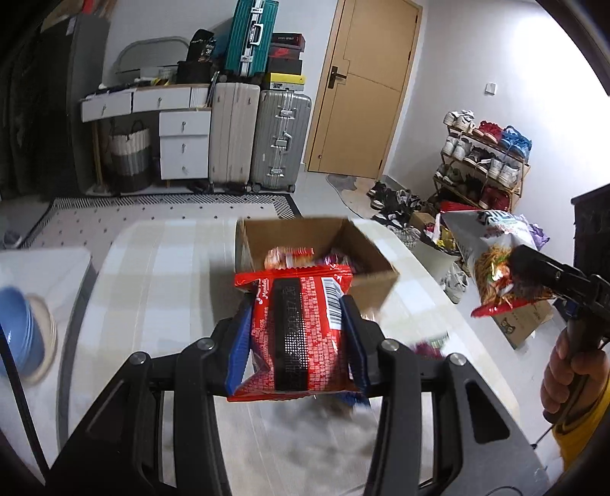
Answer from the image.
range the point at column 338, row 224 to the checked table near column 160, row 275:
392 mm
range the red snack packet near column 300, row 332 to the cardboard box near column 316, row 248:
404 mm
the red snack packet near column 300, row 332 depth estimate:
95 mm
deeper object, the point at column 270, row 98 vs the point at column 338, row 224:
The point at column 270, row 98
